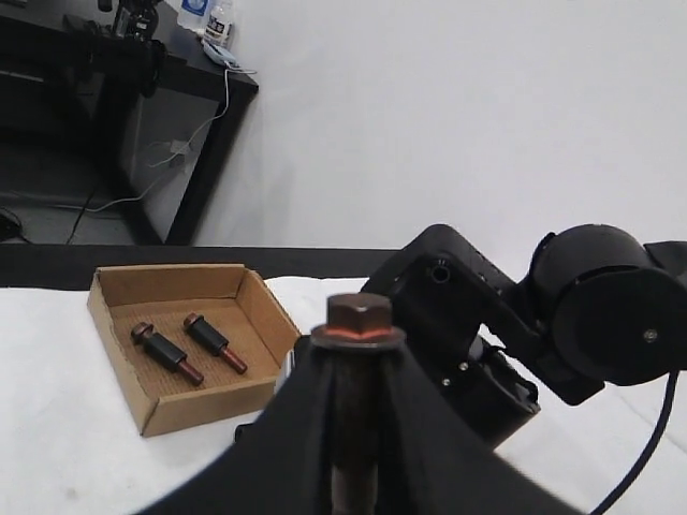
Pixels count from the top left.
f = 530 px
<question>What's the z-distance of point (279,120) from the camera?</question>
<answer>128.0 centimeters from the camera.</answer>
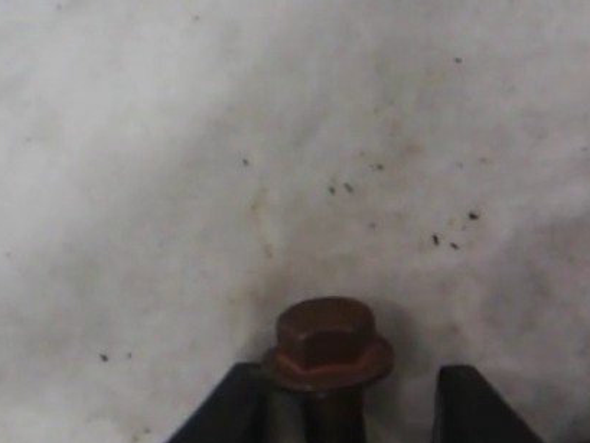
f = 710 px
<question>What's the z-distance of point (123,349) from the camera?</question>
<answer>12.0 centimeters from the camera.</answer>
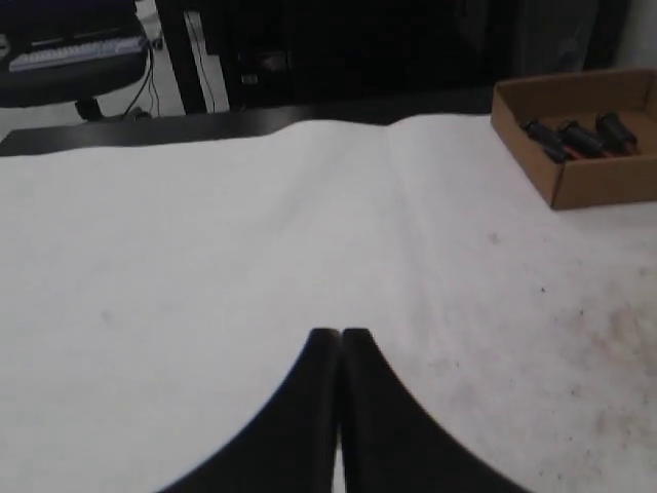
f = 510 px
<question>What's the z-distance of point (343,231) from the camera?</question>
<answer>37.4 centimeters from the camera.</answer>
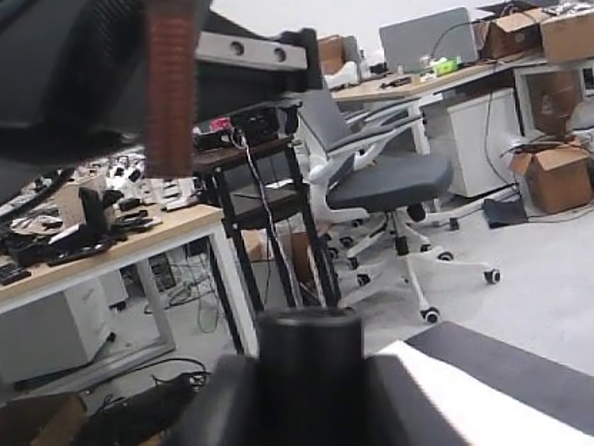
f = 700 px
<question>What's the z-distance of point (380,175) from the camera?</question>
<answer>267.6 centimeters from the camera.</answer>
